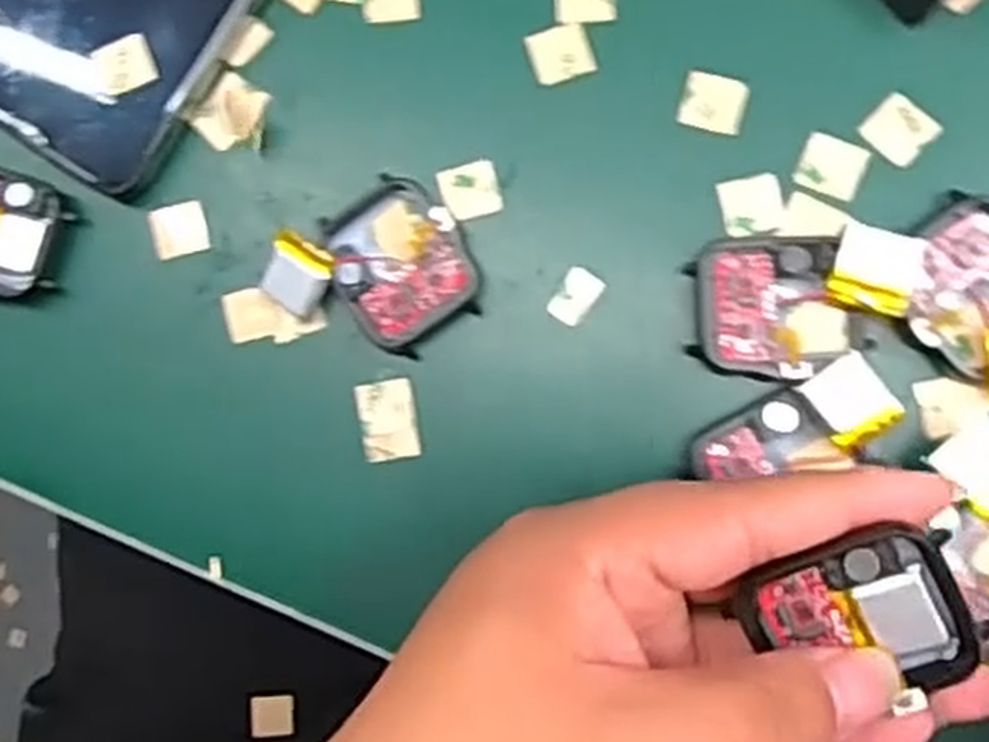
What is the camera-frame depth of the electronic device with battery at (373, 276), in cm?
33.3
